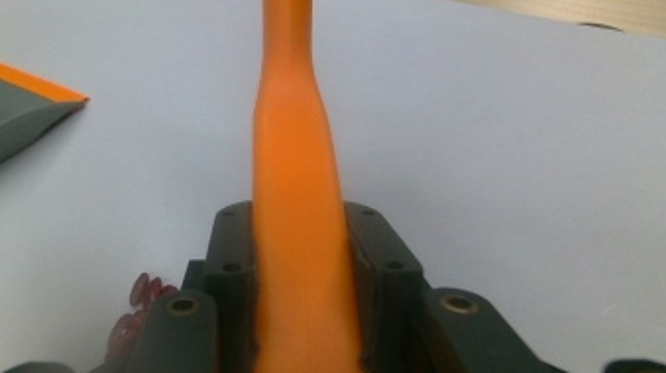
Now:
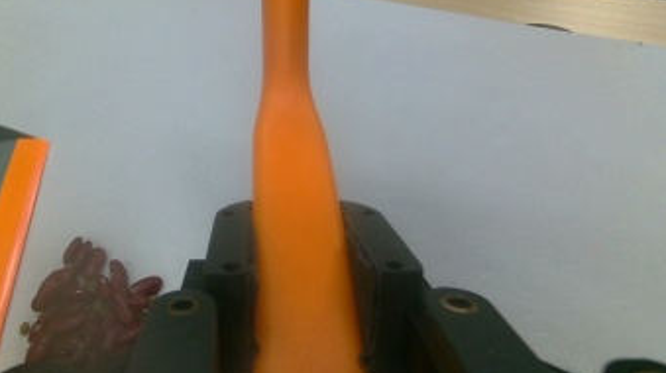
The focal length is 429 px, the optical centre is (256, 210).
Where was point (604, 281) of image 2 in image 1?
out of view
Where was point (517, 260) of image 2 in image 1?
[637, 291]
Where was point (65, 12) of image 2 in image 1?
[78, 6]
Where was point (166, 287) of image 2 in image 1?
hidden
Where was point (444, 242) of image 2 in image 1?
[554, 272]
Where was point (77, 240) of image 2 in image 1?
[141, 277]
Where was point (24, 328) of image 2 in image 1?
out of view
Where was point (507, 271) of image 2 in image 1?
[630, 305]
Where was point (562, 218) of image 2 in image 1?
out of view
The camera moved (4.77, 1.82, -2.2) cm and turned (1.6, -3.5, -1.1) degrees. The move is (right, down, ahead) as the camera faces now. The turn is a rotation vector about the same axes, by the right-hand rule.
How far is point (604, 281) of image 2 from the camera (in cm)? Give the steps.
In image 1: out of view, so can't triangulate
Estimated depth ≈ 16.5 cm
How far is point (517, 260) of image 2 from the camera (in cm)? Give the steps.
In image 1: (637, 291)
Lens distortion: small
Corrected for the turn = (637, 291) rotated by (-1.6, 3.5, 1.1) degrees = (687, 317)
Disparity in x = 687 - 517 = 170 px
Pixels from centre = 687 - 256 = 431 px
Depth = (focal length × move right - pixels from centre × move ahead) / disparity = (429 × 4.77 - 431 × (-2.2)) / 170 = (2046.33 - (-948.2)) / 170 = 2994.53 / 170 = 17.6 cm
